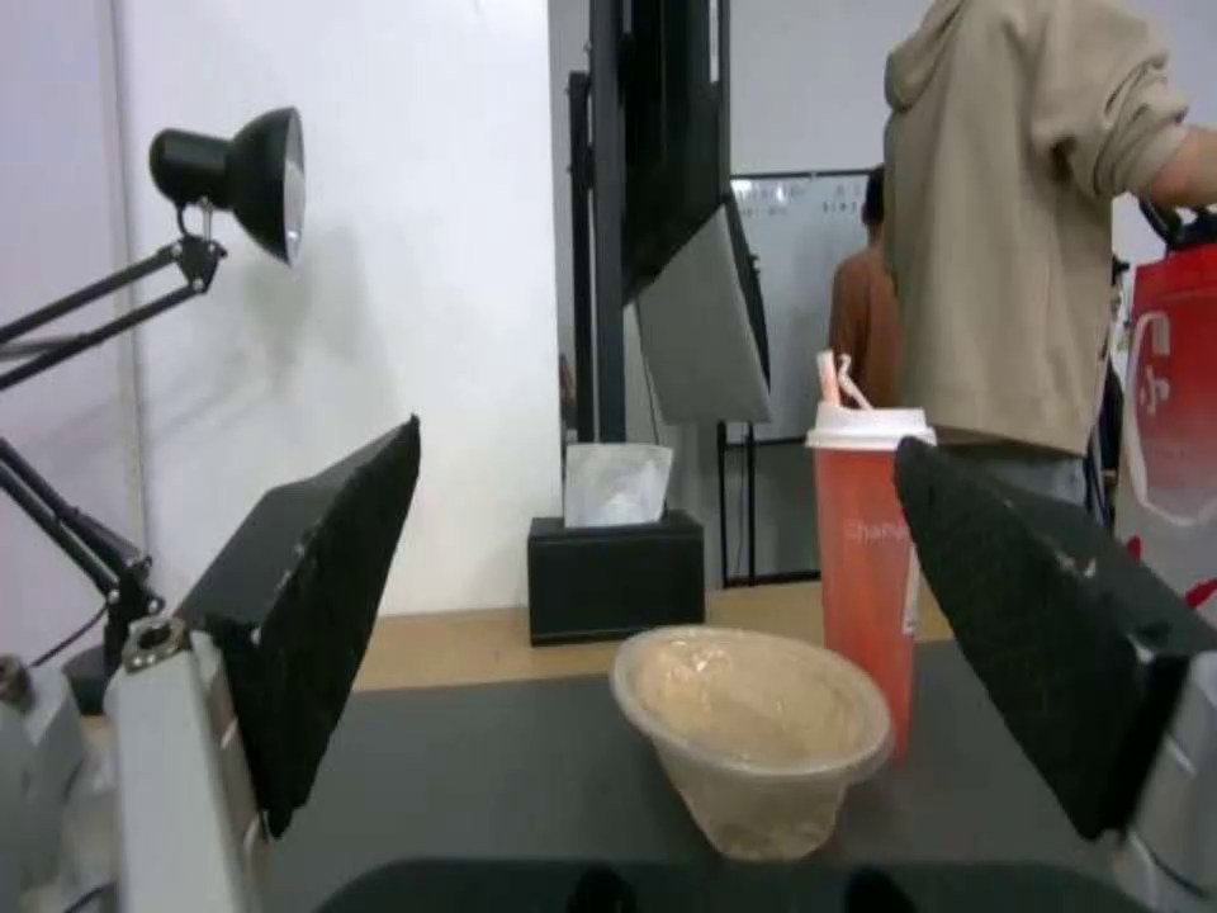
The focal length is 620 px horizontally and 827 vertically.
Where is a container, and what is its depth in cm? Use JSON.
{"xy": [756, 722], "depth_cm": 42.9}
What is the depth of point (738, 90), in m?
2.723
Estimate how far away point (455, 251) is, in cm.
81.2
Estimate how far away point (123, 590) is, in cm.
61.9
